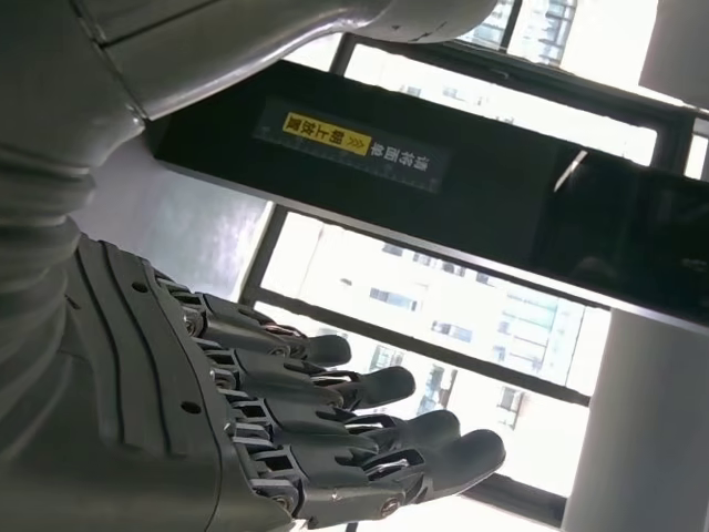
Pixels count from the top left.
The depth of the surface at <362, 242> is 233 cm.
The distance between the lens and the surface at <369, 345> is 225 cm.
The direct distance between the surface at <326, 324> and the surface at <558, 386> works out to 110 cm.
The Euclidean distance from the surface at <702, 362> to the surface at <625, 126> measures 126 cm.
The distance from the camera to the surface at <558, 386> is 208 cm.
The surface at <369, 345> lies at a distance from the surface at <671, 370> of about 133 cm.
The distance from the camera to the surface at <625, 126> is 241 cm.
